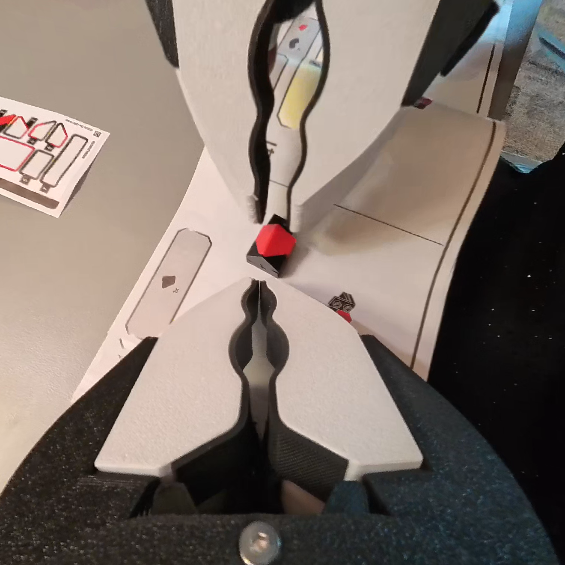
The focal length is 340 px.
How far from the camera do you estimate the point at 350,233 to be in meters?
0.16

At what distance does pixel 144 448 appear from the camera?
0.208ft

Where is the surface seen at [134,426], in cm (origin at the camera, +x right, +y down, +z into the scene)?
(-3.1, 3.0, 6.8)

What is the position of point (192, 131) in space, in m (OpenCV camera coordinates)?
(-0.048, -0.077, 0.182)

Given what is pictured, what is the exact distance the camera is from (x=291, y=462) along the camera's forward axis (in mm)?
70

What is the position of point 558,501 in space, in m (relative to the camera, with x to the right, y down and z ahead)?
(0.135, 0.109, 0.173)

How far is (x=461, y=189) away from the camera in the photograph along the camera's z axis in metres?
0.17

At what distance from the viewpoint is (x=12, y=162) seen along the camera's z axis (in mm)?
161

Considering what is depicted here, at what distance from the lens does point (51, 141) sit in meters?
0.17

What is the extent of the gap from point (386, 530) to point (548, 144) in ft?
4.84

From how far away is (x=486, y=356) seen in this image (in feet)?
0.65

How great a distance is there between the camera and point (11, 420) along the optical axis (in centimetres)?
12.4

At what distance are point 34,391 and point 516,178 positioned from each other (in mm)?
342

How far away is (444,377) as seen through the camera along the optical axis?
19.4 centimetres

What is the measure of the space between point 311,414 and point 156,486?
0.109ft

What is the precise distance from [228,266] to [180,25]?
0.09 m

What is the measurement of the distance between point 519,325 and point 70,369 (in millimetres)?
233

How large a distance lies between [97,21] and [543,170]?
0.978ft
